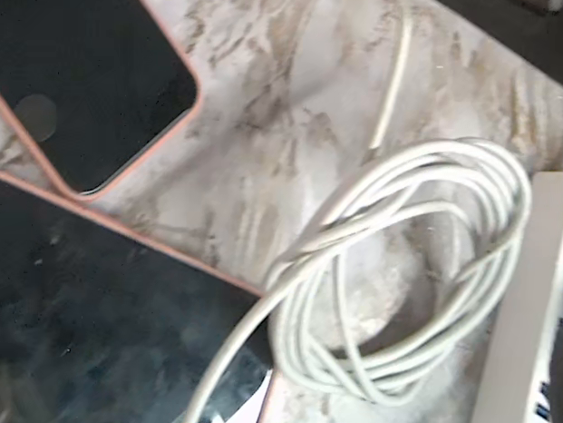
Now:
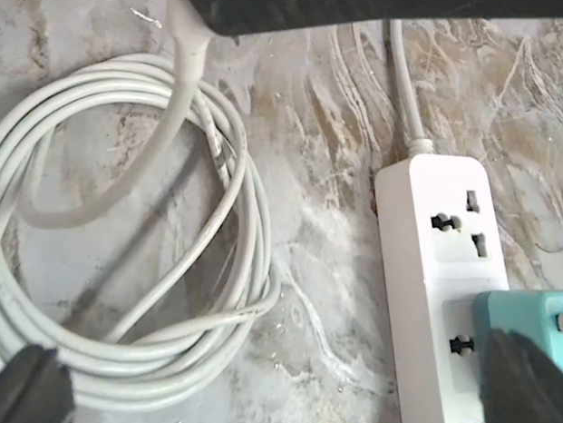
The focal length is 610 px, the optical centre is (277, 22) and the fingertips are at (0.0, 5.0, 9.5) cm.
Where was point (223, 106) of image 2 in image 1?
[445, 47]
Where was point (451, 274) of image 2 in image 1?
out of view
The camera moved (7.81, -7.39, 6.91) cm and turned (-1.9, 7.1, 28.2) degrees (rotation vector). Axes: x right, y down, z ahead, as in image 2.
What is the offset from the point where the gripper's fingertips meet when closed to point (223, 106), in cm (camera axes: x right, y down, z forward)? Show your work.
In image 1: (445, 47)
Lens distortion: small
Without the rotation = (445, 47) rotated by (1.9, -7.1, -28.2) degrees = (356, -35)
Shift in y = -35 − 106 = -141 px
Pixels from centre = -35 − 22 = -57 px
Depth = (focal length × move down − pixels from centre × move ahead) ÷ shift = (610 × (-7.39) − (-57) × 6.91) ÷ (-141) = (-4507.9 − (-393.87)) ÷ (-141) = -4114.03 ÷ (-141) = 29.2 cm
Right of the camera ≈ -2.6 cm
Down from the camera ≈ 3.8 cm
Offset = (right, down, depth) − fingertips = (-2.6, 3.8, 29.2) − (0.0, 5.0, 9.5) = (-2.6, -1.2, 19.7) cm
If I closed now, would that point be between the fingertips? no
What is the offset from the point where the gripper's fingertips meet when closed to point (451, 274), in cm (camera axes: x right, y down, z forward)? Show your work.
In image 1: out of view, so can't triangulate
Depth ≈ 28.0 cm
Right of the camera ≈ 8.0 cm
Down from the camera ≈ 10.8 cm
Offset = (right, down, depth) − fingertips = (8.0, 10.8, 28.0) − (0.0, 5.0, 9.5) = (8.0, 5.8, 18.5) cm
If I closed now, would that point be between the fingertips? no
